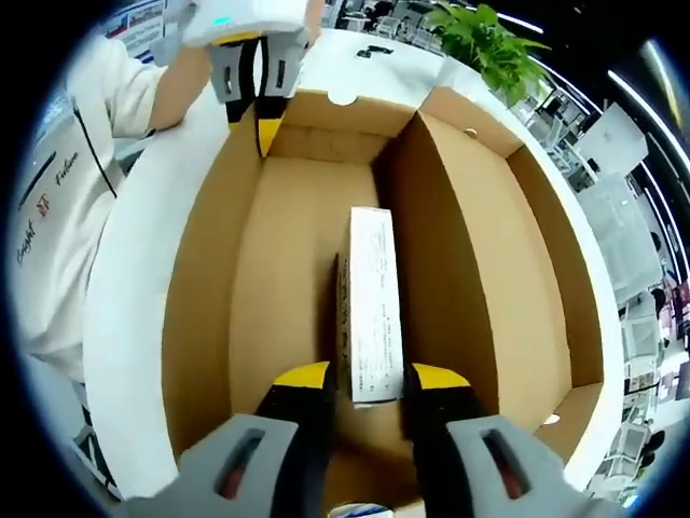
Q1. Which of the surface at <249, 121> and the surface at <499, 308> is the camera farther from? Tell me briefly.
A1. the surface at <249, 121>

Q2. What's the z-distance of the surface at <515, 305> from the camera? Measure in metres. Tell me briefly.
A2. About 0.12 m from the camera.

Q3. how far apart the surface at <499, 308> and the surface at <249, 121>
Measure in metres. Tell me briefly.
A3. I get 0.22 m.

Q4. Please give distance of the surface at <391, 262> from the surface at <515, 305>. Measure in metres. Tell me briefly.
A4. Estimated: 0.09 m.

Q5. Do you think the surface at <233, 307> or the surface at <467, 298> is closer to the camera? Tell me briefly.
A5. Looks like the surface at <467, 298>.

